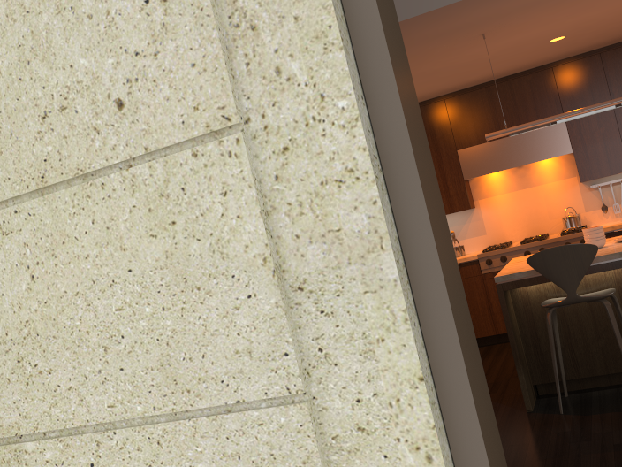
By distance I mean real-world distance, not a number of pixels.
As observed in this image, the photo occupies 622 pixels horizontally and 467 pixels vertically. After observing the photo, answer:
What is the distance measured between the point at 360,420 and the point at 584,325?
425 cm

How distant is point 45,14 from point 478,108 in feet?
22.6

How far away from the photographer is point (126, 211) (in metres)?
1.62

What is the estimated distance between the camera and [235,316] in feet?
5.07

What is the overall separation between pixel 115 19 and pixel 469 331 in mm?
955

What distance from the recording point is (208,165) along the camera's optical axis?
1541mm

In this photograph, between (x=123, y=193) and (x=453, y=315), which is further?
(x=123, y=193)

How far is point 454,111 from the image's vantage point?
8.20 m

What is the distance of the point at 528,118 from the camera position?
7967 millimetres

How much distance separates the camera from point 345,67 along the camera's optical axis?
145 cm

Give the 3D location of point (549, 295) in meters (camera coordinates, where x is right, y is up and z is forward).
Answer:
(1.62, -0.42, 5.43)

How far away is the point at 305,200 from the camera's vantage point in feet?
4.91

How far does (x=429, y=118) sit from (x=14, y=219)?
22.7 ft

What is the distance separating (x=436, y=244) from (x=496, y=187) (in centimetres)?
717

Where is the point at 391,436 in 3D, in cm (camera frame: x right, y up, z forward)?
(15, -38, 147)

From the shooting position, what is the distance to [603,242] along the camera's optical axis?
5.52 metres

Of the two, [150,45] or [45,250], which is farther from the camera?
[45,250]

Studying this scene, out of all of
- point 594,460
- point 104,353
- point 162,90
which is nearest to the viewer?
point 162,90

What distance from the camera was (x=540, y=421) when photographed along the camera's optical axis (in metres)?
4.97

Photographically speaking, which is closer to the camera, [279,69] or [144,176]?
[279,69]

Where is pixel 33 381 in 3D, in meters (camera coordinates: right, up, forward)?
(-0.64, -0.34, 1.76)

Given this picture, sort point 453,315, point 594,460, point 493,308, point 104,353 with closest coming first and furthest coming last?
point 453,315
point 104,353
point 594,460
point 493,308

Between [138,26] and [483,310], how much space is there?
6761 millimetres
